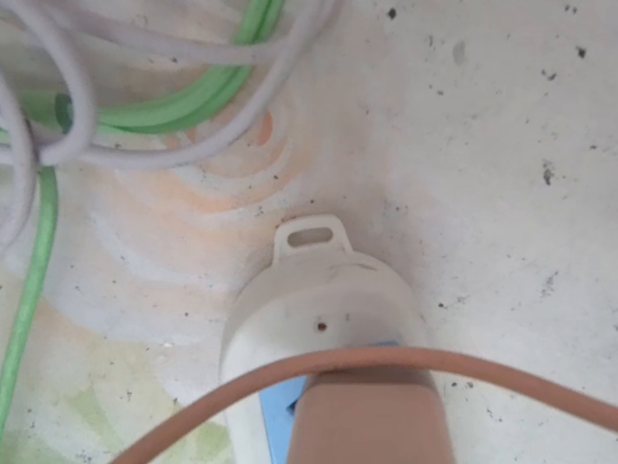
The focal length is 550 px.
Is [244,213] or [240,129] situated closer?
[240,129]

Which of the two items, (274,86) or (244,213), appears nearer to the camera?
(274,86)

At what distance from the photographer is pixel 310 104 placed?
14.3 centimetres

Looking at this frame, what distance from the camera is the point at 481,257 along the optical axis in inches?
5.97

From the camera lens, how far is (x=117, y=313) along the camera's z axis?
0.15 metres

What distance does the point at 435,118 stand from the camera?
0.14 meters

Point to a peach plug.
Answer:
(367, 453)

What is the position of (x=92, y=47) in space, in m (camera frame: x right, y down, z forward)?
(-0.050, -0.041, 0.139)

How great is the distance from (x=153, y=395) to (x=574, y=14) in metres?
0.15

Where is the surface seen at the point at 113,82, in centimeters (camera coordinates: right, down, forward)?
(-4.6, -3.3, 14.1)

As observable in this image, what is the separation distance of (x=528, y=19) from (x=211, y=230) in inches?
3.83

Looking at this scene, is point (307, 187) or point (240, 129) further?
point (307, 187)

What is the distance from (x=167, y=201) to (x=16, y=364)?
0.05m

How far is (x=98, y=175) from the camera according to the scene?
0.480 feet

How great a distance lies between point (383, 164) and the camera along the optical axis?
146mm

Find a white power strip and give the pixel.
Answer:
[320,309]

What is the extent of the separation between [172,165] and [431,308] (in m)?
0.08

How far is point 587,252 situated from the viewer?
152mm

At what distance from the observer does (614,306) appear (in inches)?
6.12
